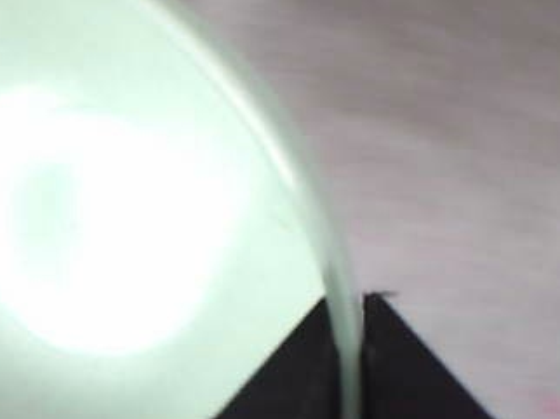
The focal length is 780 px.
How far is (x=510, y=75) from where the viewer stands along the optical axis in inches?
10.05

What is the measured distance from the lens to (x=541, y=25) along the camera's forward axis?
0.819 feet

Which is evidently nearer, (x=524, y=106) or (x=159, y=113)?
(x=159, y=113)

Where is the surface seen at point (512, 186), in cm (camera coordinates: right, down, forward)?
(7.9, -0.7, 26.1)

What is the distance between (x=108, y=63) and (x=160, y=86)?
0.035 ft

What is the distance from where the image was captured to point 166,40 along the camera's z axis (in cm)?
12.9

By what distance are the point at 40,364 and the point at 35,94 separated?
5.7 cm

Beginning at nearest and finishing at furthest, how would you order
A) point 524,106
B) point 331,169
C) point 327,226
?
point 327,226, point 524,106, point 331,169

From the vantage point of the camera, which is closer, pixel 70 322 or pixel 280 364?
pixel 280 364

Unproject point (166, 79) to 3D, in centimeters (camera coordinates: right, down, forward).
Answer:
(-2.0, -2.3, 14.0)

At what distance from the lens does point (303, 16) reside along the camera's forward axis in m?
0.27

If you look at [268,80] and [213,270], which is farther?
[268,80]

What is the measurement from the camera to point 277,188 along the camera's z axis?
138 mm

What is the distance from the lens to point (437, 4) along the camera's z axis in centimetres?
25.8

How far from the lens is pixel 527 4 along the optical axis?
25.0cm

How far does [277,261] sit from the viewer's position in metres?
0.14

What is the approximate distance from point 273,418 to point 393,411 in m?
0.01

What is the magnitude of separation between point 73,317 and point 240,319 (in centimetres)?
3.9

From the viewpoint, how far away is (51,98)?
15.3 cm

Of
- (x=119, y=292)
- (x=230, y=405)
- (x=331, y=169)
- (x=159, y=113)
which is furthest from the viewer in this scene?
(x=331, y=169)

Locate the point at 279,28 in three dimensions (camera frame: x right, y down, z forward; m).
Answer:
(-0.001, -0.064, 0.275)

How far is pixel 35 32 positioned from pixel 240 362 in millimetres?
71
